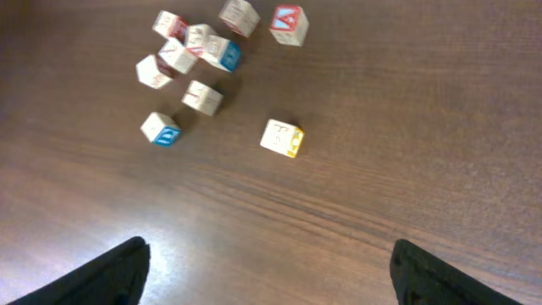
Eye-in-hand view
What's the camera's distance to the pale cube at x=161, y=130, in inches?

About 13.7 in from the camera.

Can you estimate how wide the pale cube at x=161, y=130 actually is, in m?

Somewhere near 0.045 m.

